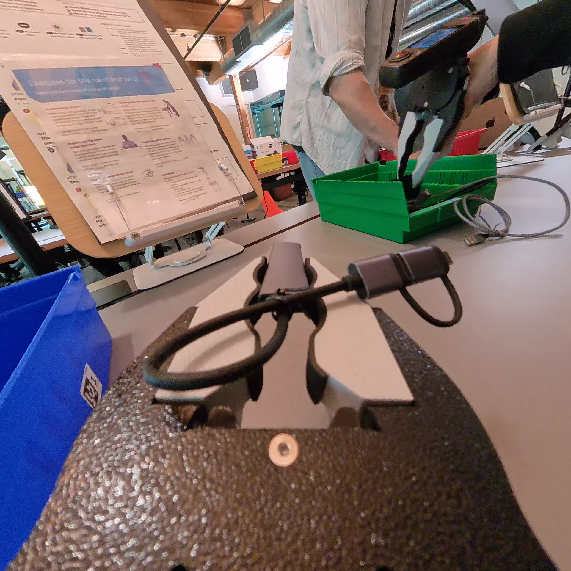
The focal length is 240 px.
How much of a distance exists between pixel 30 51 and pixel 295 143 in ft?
2.902

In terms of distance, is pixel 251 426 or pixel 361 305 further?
pixel 251 426

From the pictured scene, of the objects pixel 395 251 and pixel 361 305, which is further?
pixel 395 251

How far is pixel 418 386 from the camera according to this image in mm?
67

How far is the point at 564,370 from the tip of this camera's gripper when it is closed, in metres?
0.217

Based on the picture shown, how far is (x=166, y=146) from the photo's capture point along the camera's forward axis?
42.0 cm

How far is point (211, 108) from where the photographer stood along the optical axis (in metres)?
0.479

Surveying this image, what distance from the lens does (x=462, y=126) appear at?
1.266 meters

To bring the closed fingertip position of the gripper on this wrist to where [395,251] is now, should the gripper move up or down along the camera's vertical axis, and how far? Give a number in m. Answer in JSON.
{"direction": "up", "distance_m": 0.042}

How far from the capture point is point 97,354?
25.0 cm

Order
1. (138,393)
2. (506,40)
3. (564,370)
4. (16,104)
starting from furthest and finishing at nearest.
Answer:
(16,104)
(506,40)
(564,370)
(138,393)

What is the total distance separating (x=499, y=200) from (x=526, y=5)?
7.300 meters

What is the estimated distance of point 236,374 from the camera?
68 mm

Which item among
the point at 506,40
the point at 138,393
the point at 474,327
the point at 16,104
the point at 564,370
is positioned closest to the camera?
the point at 138,393

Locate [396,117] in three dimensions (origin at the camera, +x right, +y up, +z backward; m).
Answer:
(0.436, 0.660, -0.938)

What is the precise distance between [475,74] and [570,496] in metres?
0.453

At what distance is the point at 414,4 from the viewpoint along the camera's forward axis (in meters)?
4.627

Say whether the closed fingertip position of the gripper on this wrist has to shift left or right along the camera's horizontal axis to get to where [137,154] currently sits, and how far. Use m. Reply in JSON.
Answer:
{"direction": "left", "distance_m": 0.243}

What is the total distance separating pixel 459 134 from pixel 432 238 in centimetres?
109.4

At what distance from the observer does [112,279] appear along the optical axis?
0.528 metres

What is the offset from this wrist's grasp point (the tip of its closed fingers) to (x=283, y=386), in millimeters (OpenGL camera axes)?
(-1, -102, -54)

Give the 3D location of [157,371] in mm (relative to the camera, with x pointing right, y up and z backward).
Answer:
(-37, -25, -69)

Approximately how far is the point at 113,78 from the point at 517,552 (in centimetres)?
61.7

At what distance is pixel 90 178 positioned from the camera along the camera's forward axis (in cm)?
35.6

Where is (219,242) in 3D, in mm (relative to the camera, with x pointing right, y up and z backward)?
(-167, 108, -608)

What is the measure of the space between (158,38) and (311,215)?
1.565 ft

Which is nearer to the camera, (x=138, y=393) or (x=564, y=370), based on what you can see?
(x=138, y=393)
